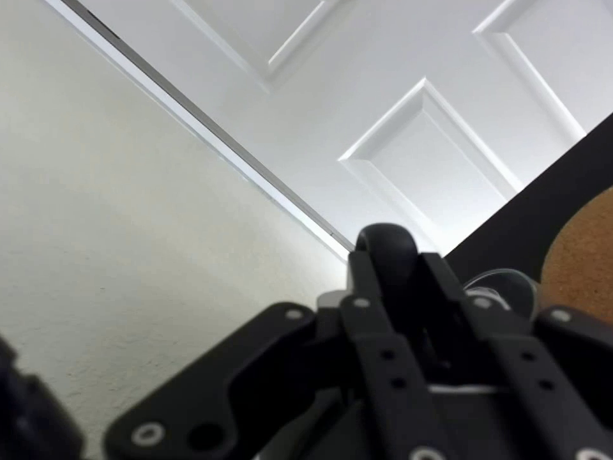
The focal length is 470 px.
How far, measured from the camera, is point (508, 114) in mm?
920

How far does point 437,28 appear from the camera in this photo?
847mm

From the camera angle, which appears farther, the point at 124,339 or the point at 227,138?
the point at 227,138

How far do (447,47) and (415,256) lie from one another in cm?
80.8

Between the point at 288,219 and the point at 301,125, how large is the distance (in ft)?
0.610

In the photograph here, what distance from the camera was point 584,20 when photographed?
84.4 centimetres

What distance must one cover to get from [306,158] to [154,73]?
0.323 m

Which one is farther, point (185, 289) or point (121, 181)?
point (121, 181)

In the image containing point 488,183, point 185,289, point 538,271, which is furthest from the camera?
point 488,183

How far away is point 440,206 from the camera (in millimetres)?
1005

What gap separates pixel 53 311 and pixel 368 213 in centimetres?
75.3

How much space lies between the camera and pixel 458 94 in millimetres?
901

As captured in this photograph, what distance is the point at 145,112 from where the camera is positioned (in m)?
0.740

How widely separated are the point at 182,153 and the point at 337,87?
33.3cm

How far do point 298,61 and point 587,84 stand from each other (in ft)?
1.821

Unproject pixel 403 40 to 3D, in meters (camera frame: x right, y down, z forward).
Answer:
(0.176, -0.345, 0.855)

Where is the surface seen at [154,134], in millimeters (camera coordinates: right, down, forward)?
(-228, -143, 705)

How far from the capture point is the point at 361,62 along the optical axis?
0.869 metres

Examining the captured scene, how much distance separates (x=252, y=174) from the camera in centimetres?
90.7

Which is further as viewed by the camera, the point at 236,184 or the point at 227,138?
the point at 227,138

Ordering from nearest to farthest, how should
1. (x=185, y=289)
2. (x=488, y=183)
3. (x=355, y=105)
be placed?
(x=185, y=289)
(x=355, y=105)
(x=488, y=183)

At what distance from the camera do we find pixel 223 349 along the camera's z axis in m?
0.105

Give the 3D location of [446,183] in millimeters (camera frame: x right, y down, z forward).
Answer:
(292, -98, 981)
